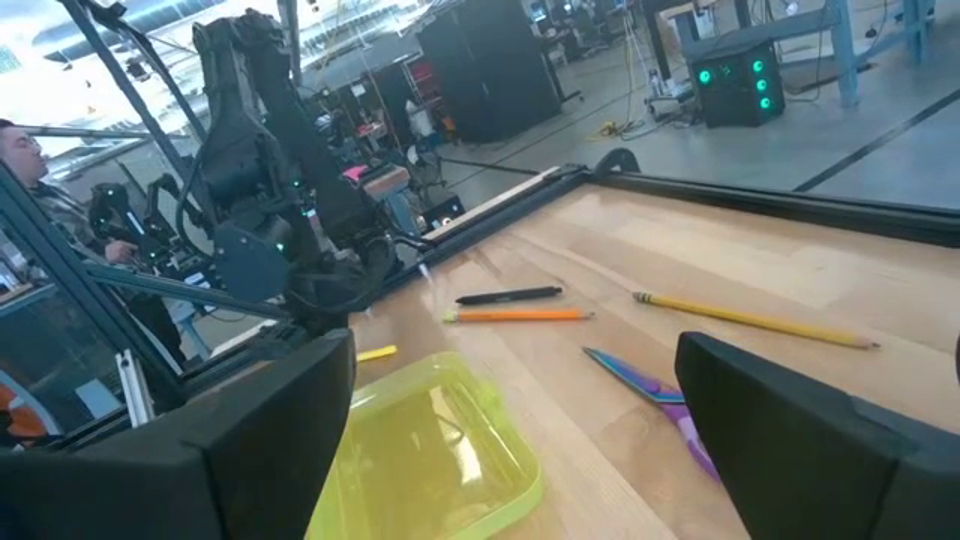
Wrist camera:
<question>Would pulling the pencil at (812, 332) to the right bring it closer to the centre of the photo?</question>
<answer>No</answer>
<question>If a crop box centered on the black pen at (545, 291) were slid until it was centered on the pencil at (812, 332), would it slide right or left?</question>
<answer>Right</answer>
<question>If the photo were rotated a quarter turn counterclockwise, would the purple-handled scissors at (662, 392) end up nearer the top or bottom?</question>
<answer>Top</answer>
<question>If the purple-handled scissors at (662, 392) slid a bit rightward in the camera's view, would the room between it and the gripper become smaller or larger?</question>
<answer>Larger</answer>
